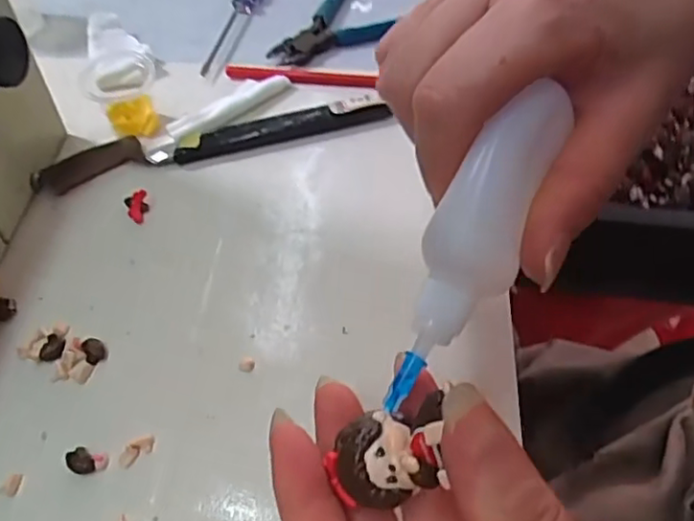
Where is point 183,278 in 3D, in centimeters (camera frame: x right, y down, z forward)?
(-7.5, 0.8, 29.4)

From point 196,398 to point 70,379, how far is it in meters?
0.053

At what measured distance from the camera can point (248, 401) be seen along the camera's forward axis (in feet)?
0.829

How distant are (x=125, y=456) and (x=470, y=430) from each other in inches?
5.80

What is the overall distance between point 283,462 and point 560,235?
0.331ft

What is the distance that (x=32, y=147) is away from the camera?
12.76 inches

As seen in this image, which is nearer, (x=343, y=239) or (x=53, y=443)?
(x=53, y=443)

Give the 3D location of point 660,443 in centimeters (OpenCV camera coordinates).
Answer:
(17.4, 10.2, 35.3)

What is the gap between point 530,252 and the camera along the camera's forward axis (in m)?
0.180

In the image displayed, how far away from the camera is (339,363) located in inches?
10.42

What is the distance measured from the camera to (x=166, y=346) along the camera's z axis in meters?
0.271

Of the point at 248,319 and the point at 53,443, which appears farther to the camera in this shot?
the point at 248,319

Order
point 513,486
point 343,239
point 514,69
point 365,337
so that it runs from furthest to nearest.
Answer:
1. point 343,239
2. point 365,337
3. point 514,69
4. point 513,486

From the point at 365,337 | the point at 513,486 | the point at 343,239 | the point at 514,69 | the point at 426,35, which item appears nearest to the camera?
the point at 513,486

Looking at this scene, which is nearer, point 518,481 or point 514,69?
point 518,481

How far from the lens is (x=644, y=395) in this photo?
1.273ft

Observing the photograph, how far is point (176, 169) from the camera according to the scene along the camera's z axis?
33.3 centimetres

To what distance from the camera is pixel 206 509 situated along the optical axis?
0.228 metres

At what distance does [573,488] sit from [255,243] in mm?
209

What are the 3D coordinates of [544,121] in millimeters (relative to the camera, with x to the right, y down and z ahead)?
(57, -40, 184)

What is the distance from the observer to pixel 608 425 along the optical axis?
35.9cm

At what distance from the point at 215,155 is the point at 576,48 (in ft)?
0.687

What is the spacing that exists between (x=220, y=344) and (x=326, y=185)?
0.101 meters
